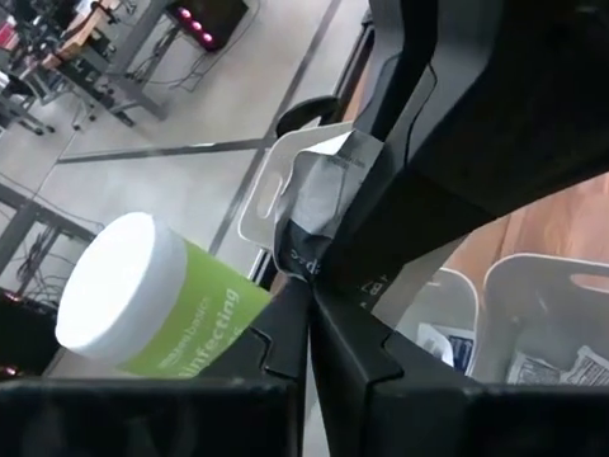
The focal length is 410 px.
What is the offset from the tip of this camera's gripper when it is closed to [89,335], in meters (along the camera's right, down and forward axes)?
(-0.136, 0.047, 0.135)

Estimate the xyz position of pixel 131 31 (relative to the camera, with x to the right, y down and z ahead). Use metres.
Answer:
(-1.389, -1.583, 3.187)

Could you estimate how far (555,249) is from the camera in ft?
1.072

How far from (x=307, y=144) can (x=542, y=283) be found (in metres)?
0.276

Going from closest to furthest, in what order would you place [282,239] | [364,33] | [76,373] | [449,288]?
1. [282,239]
2. [449,288]
3. [364,33]
4. [76,373]

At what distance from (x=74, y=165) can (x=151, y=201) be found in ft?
6.738

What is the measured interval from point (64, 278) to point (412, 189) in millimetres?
3238

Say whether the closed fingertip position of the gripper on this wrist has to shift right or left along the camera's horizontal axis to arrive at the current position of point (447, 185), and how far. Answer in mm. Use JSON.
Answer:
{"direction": "right", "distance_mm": 26}

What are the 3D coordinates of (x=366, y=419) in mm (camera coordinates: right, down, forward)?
(9, 29, 63)

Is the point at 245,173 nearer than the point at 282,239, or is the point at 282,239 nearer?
the point at 282,239

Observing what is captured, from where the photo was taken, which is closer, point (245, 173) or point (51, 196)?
point (245, 173)

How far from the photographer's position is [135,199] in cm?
290.2

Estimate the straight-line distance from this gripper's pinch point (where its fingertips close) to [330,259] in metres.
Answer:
0.018

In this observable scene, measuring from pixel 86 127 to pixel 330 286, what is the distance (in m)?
5.086

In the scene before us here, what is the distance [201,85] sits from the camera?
3256 millimetres

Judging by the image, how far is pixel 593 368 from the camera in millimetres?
269

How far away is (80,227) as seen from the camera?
286.7cm

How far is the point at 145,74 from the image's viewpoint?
3.509m

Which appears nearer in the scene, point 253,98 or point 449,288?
point 449,288

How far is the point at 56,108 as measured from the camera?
4.589 metres

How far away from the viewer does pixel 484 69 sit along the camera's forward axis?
66mm

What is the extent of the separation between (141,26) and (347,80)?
331.4cm

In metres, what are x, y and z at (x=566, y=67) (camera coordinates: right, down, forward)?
(0.042, -0.026, 0.069)

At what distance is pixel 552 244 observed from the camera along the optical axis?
12.98 inches

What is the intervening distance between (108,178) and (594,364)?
3726mm

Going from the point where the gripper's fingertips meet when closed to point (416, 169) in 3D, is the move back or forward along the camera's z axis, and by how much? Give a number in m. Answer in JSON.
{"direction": "back", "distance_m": 0.030}

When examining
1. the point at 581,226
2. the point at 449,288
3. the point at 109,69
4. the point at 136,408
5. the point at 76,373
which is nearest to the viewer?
the point at 136,408
